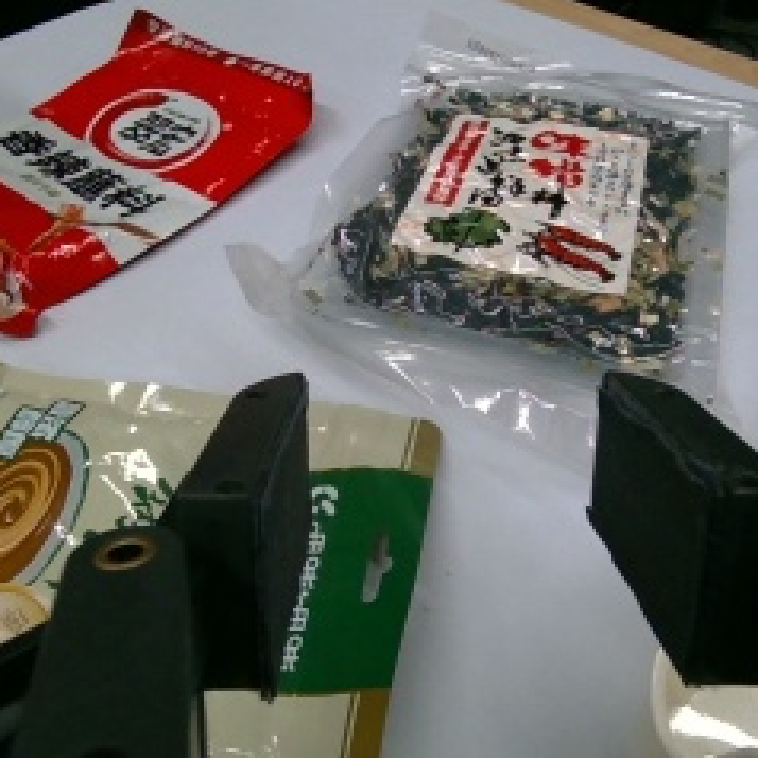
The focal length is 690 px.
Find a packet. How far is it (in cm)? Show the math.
Position in the image: (511, 272)
Endpoints: (327, 187), (720, 298)
Span in pixels = √((720 - 327)² + (298 - 187)²) = 408 px
True span ≈ 18.1 cm
Depth = focal length · true span / span in pixels = 690 · 18.1 / 408 = 30.6 cm
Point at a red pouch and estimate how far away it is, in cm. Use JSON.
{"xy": [20, 214], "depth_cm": 31.8}
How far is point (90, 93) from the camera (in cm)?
40.6
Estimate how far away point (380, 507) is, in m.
0.221
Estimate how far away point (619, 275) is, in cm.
28.2
